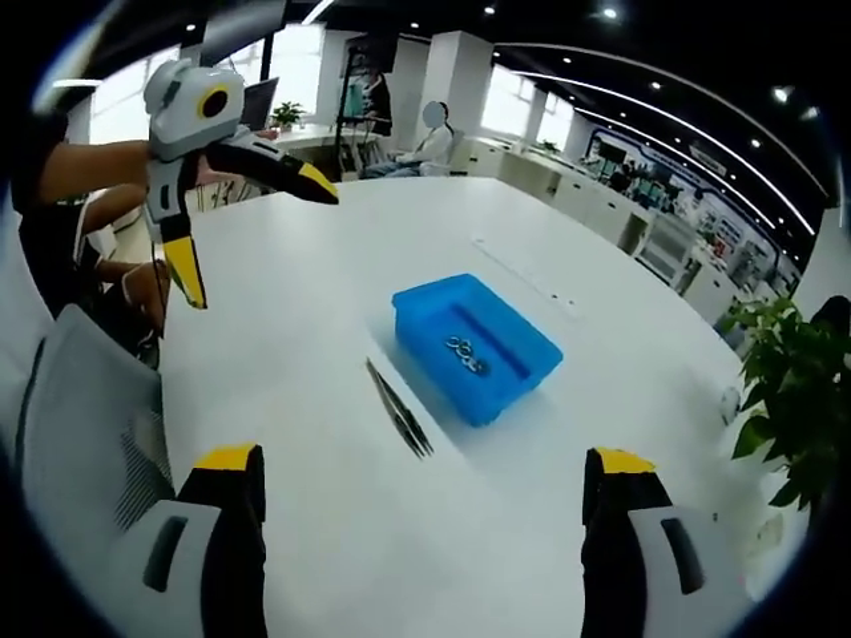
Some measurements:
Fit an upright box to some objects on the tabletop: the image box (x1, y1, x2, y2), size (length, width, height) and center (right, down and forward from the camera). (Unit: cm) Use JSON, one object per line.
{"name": "blue plastic bin", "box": [392, 274, 562, 427], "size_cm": [17.2, 13.0, 5.1], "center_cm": [5.3, 2.5, 31.2]}

